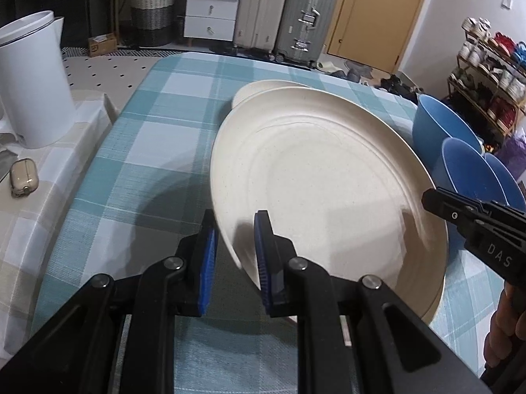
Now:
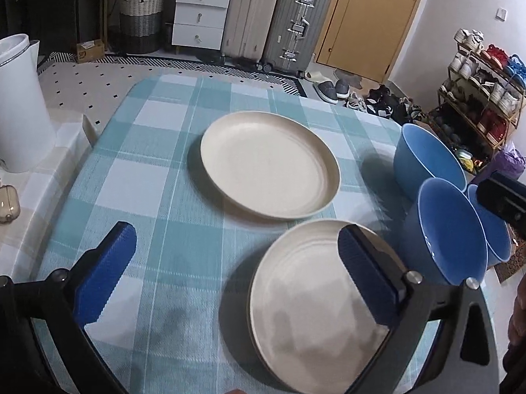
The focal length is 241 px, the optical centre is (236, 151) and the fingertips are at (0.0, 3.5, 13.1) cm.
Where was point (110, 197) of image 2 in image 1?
[141, 155]
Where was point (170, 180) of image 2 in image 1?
[202, 139]
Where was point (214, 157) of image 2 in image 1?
[244, 117]
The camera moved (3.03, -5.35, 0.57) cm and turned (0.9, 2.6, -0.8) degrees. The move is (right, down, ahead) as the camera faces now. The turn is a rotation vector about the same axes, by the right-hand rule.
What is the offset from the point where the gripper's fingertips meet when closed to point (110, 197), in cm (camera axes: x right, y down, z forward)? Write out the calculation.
Match in image 1: (141, 155)
Lens distortion: too large to triangulate
Depth by eye ~ 28.6 cm
Right of the camera ~ -16.7 cm
Down from the camera ~ 6.2 cm
Offset = (right, down, depth) - fingertips = (-16.7, 6.2, 28.6) - (0.0, 3.5, 13.1) = (-16.7, 2.7, 15.5) cm
Between the fingers? no
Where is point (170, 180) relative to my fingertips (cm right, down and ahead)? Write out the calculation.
Match in image 1: (202, 139)
Lens distortion: small
Corrected for the turn = (202, 139) rotated by (-0.9, -2.6, 0.8) degrees = (191, 142)
Shift in y = 142 - 180 = -38 px
Pixels from centre = 142 - 151 = -9 px
Depth = (focal length * move down - pixels from centre * move ahead) / shift = (241 * (-5.35) - (-9) * 0.57) / (-38) = (-1289.35 - (-5.13)) / (-38) = -1284.22 / (-38) = 33.8 cm
Right of the camera ~ -9.4 cm
Down from the camera ~ 4.1 cm
Offset = (right, down, depth) - fingertips = (-9.4, 4.1, 33.8) - (0.0, 3.5, 13.1) = (-9.4, 0.6, 20.7) cm
Between the fingers? no
